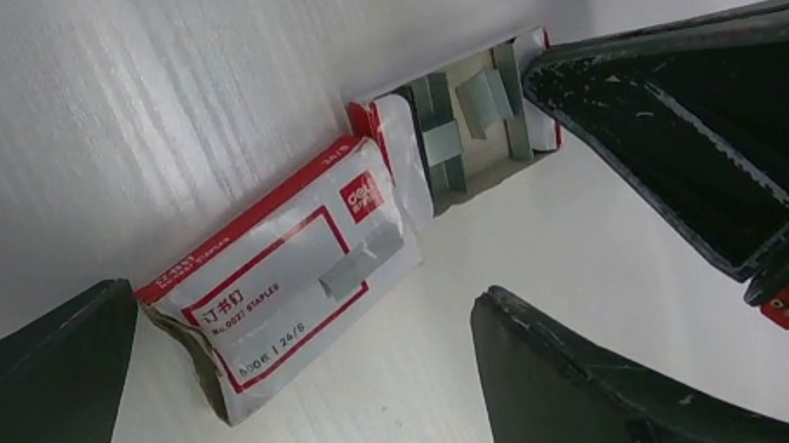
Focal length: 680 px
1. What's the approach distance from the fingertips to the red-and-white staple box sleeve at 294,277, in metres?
About 0.012 m.
